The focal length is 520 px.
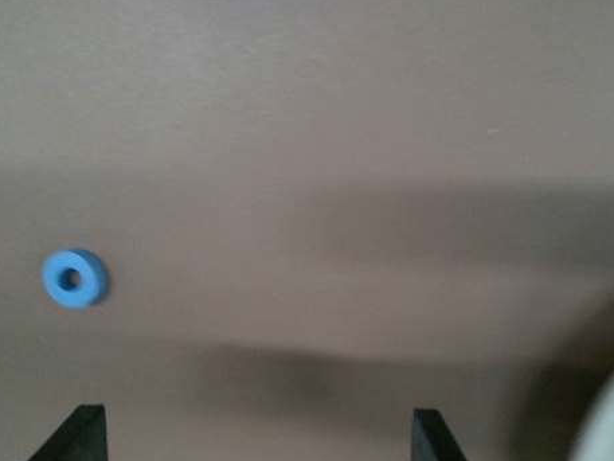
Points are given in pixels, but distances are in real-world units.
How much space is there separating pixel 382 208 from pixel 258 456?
12.4 centimetres

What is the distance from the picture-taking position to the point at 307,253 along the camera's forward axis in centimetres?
21.1

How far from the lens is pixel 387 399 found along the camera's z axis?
0.218 meters

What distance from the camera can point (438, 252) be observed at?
0.670 ft

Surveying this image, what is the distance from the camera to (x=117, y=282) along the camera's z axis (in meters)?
0.223

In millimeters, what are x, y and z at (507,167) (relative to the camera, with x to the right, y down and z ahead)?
(75, -24, 195)

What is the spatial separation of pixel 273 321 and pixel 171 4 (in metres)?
0.133

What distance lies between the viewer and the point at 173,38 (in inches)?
7.92

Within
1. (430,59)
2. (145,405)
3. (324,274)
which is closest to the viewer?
(430,59)

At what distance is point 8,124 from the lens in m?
0.216

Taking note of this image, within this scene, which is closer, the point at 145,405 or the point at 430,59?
the point at 430,59

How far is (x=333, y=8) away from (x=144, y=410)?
0.189m

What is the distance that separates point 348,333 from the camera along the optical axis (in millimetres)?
215

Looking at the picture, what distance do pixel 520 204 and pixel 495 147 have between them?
0.024 metres

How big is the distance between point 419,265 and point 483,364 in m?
0.048

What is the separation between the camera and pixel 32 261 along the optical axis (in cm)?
22.6

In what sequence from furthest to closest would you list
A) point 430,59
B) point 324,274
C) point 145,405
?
point 145,405 > point 324,274 > point 430,59

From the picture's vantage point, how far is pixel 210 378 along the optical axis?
227 mm

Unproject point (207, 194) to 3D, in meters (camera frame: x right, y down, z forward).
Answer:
(-0.040, -0.015, 0.211)

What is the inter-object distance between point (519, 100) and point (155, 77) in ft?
0.456

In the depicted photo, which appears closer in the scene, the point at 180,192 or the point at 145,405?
the point at 180,192

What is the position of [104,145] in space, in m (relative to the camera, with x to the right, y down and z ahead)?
(-0.084, -0.035, 0.213)
